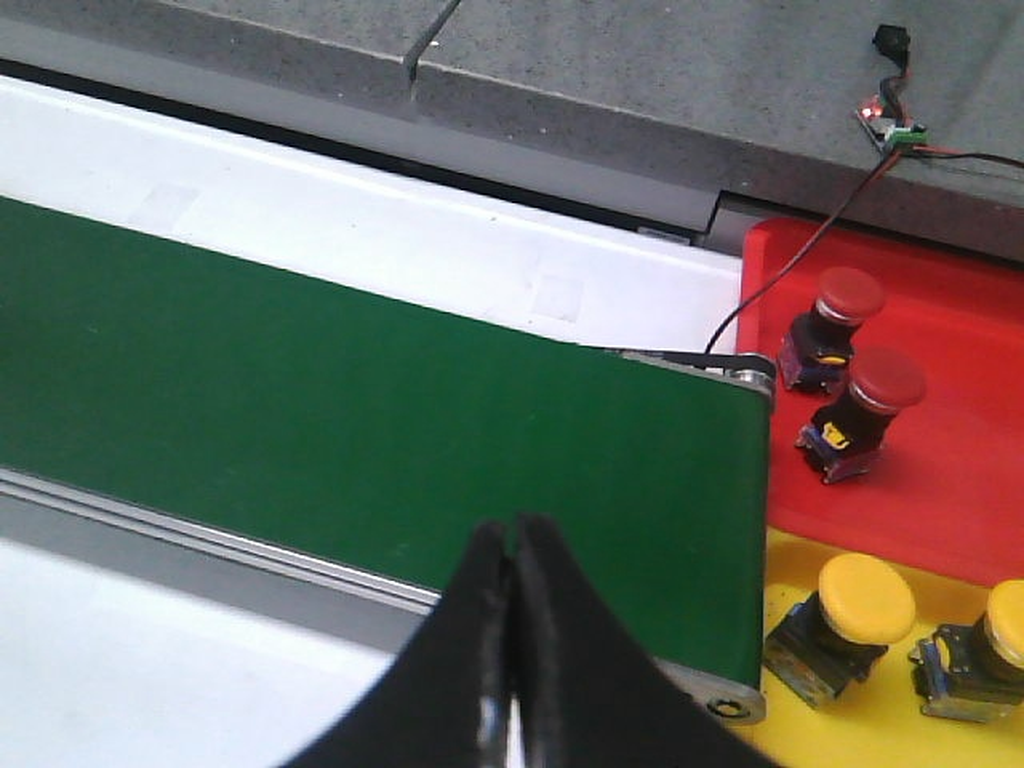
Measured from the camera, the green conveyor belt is 13.8 inches away.
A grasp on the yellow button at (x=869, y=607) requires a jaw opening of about 1.4 inches.
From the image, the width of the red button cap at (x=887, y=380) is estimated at 1.4 inches.
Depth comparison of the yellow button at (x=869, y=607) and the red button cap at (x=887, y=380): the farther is the red button cap.
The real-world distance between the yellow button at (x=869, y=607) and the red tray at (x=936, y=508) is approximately 6.1 inches.
